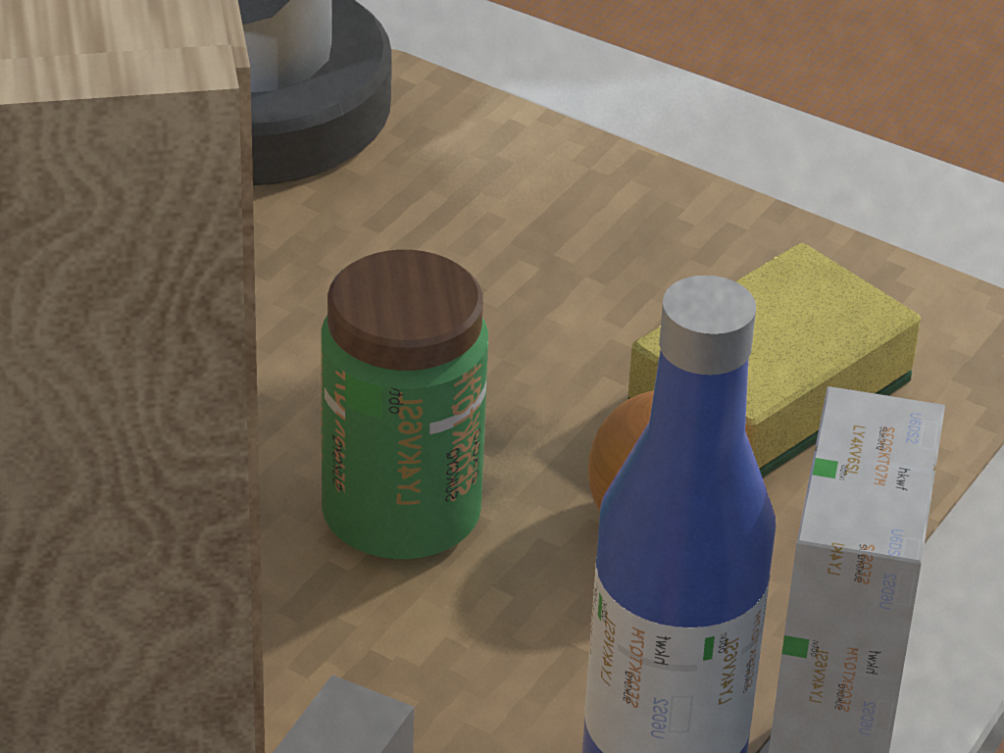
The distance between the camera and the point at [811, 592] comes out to 100.5 cm.
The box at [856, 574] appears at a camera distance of 99.6 cm.
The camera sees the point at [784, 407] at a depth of 124.8 cm.
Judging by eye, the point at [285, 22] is 138.5 cm from the camera.
